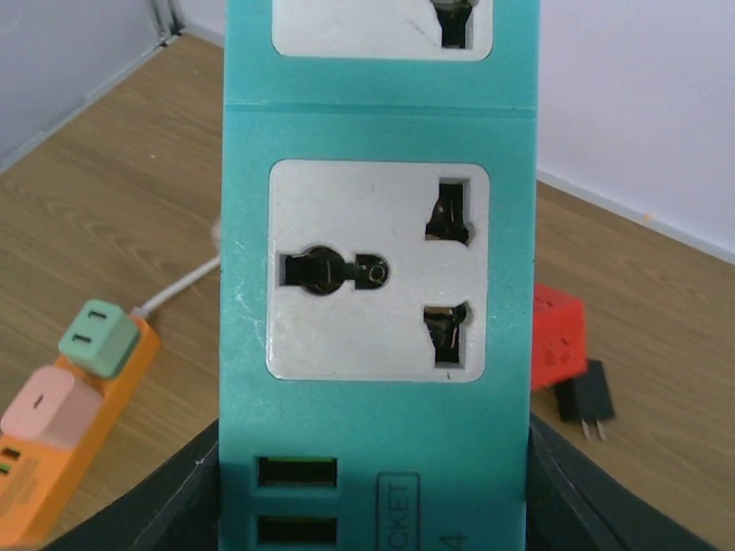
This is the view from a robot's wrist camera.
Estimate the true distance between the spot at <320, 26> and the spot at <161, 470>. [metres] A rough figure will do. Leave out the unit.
0.08

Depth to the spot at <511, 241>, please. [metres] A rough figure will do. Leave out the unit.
0.07

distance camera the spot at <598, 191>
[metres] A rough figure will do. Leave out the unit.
0.51

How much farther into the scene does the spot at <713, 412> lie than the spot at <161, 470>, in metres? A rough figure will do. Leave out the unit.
0.32

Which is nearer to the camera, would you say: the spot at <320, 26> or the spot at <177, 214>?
spot at <320, 26>

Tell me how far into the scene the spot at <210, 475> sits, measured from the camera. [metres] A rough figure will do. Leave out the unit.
0.08

